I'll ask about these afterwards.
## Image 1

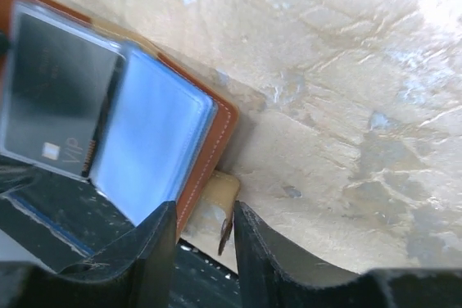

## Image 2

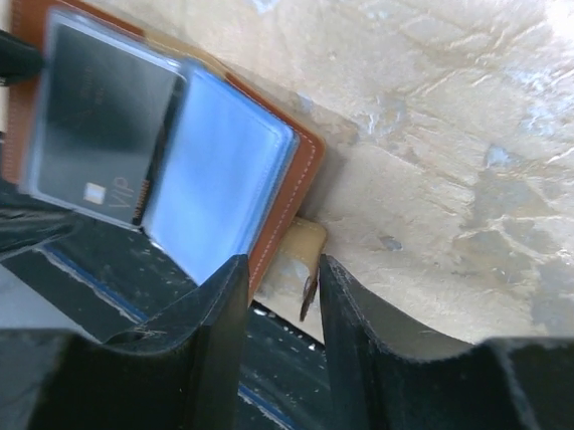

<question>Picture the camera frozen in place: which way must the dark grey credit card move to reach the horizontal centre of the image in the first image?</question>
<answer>Right.</answer>
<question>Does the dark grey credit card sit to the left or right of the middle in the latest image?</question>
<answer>Left.</answer>
